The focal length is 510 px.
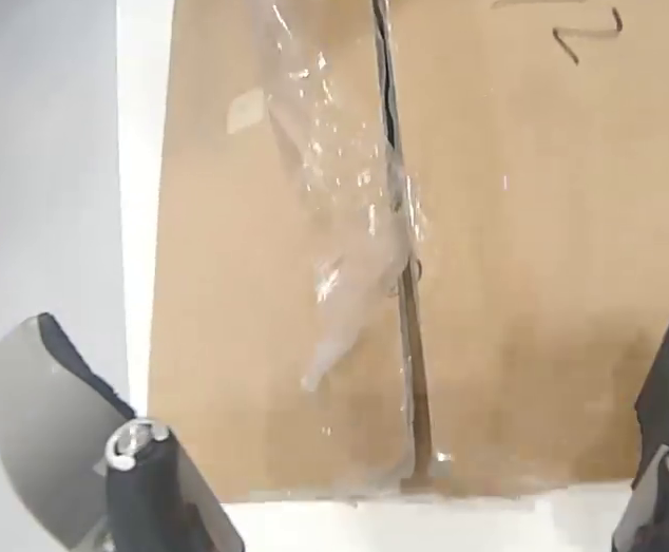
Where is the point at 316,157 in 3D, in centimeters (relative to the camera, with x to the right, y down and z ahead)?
(-0.7, -4.4, 19.7)

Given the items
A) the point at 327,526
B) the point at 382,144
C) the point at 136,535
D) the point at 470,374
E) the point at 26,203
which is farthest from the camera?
the point at 26,203

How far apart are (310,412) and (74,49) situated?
2190mm

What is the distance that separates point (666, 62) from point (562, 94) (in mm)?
33

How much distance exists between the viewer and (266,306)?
189 mm

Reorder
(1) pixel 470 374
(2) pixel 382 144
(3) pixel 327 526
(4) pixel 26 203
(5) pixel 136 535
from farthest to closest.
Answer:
1. (4) pixel 26 203
2. (3) pixel 327 526
3. (2) pixel 382 144
4. (1) pixel 470 374
5. (5) pixel 136 535

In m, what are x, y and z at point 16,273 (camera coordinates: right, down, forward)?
(-1.012, -0.005, 1.768)

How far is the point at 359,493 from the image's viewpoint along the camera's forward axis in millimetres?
146

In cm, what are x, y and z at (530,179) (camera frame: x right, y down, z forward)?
(6.1, -3.1, 15.3)

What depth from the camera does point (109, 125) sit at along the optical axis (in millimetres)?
1721

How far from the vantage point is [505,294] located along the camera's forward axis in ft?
0.475

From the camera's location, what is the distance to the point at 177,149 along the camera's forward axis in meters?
0.247

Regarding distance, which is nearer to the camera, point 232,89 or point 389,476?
point 389,476

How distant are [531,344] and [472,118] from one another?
0.265 ft

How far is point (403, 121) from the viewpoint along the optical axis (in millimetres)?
181

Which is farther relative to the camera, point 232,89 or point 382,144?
point 232,89

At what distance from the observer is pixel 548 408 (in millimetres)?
128

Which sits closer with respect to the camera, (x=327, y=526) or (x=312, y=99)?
(x=312, y=99)

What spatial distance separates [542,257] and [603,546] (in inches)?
7.14

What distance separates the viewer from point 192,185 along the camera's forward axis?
0.233 meters

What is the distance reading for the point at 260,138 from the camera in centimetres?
21.7

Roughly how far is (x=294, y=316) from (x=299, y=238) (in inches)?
1.15

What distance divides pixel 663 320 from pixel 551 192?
1.99 inches
